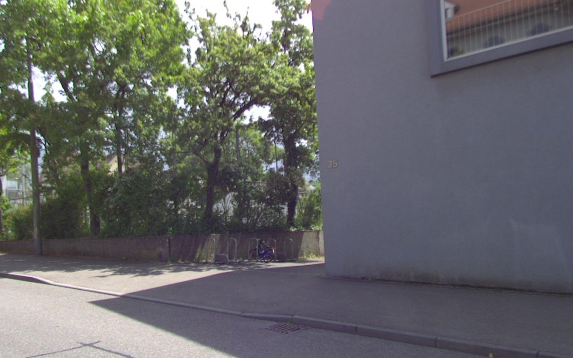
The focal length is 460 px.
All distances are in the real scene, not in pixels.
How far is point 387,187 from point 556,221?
9.75 feet

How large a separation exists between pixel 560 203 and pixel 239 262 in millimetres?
8784

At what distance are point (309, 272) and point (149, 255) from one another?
605 centimetres

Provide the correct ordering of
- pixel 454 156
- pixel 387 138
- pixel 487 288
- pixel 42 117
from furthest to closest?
pixel 42 117
pixel 387 138
pixel 454 156
pixel 487 288

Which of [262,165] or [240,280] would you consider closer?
[240,280]

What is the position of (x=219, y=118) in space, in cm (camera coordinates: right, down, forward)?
(-248, -216, 1693)

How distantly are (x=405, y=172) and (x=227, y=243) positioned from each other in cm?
787

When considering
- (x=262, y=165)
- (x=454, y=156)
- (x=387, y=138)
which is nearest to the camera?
(x=454, y=156)

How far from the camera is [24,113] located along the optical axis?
58.7ft

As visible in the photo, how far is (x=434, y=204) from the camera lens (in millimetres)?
9558

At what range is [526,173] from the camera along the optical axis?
28.7 ft

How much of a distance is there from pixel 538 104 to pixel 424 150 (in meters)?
2.00

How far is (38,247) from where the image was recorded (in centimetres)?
1772

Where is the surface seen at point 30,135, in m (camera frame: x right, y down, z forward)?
(-11.28, -1.90, 19.20)

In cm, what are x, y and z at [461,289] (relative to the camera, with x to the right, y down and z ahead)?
(301, 189, 841)

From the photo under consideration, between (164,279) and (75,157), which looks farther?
(75,157)

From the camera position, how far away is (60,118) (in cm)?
1458

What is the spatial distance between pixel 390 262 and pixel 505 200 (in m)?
2.42

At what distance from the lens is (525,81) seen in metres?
8.91

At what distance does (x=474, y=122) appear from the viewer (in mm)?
9255

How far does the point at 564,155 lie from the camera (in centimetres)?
848

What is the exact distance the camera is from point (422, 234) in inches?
380

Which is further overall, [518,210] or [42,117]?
[42,117]
